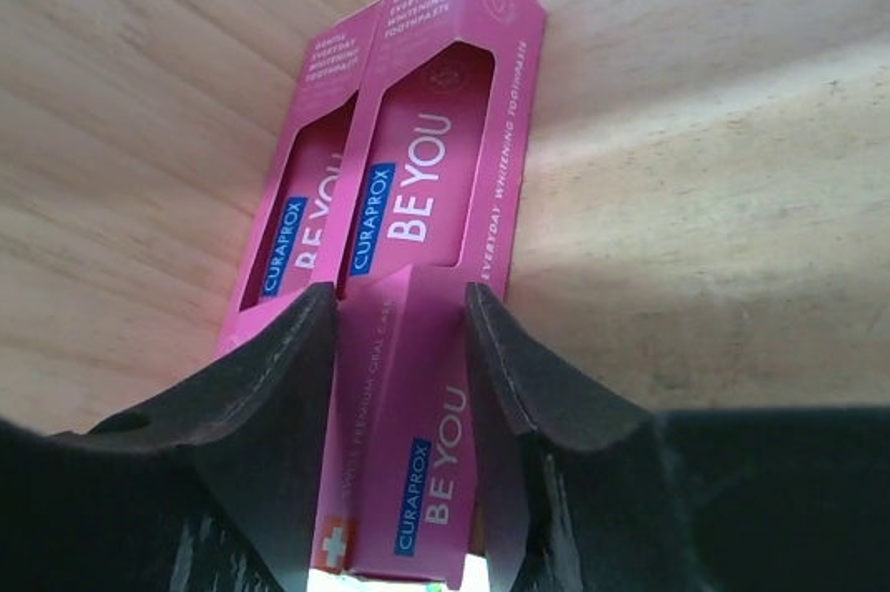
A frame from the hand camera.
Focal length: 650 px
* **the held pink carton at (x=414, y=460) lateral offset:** 0.3cm right
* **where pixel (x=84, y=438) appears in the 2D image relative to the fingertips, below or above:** below
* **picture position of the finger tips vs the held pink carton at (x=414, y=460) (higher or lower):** higher
